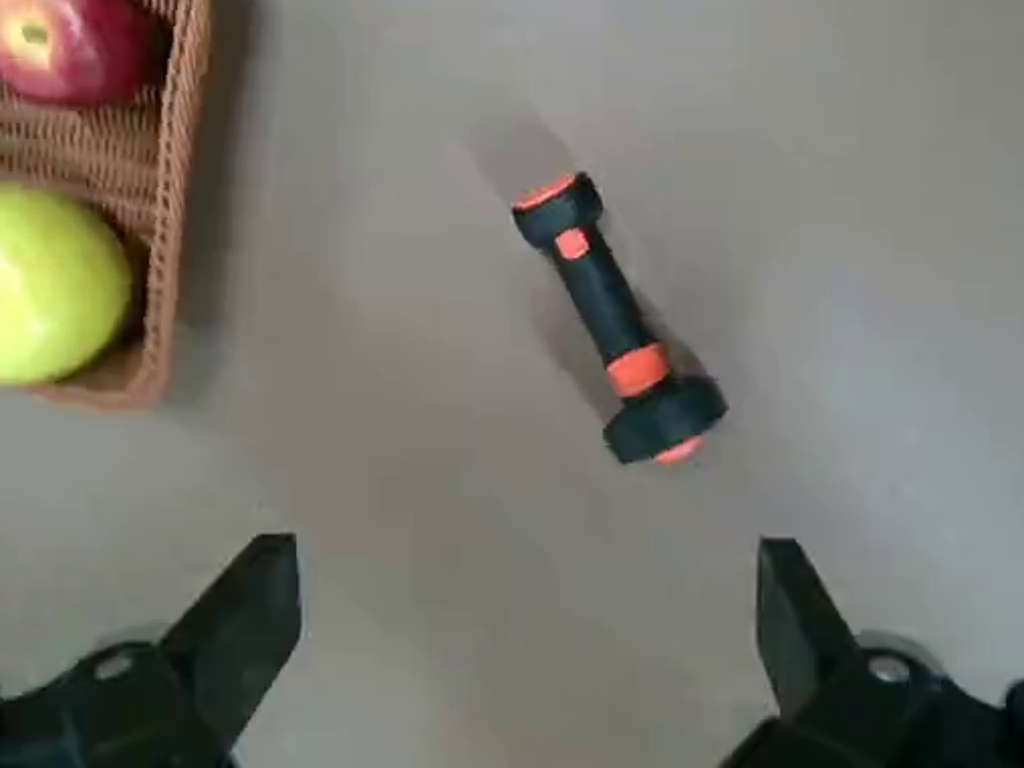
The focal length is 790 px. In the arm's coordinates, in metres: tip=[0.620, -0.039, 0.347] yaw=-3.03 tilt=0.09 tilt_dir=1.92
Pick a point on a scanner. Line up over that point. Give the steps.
Scanner: pixel (611, 321)
Where the gripper would land: (557, 278)
Error right in the picture: about 0.030 m
Error up in the picture: about -0.022 m
Picture right, in the arm's axes = (cos(yaw), sin(yaw)) = (cos(-3.03), sin(-3.03)) = (-0.994, -0.111)
Picture up, in the arm's axes = (-sin(yaw), cos(yaw)) = (0.111, -0.994)
Move = error right * picture right + error up * picture up = 0.030 * (-0.994, -0.111) + (-0.022) * (0.111, -0.994) = (-0.032, 0.019) m
Goal = tip + move = (0.620, -0.039) + (-0.032, 0.019) = (0.588, -0.020) m
Distance to move = sqrt((-0.032)^2 + 0.019^2) = 0.037 m
Lined up before moving (within 0.02 m)? 0.037 >= 0.02, so no
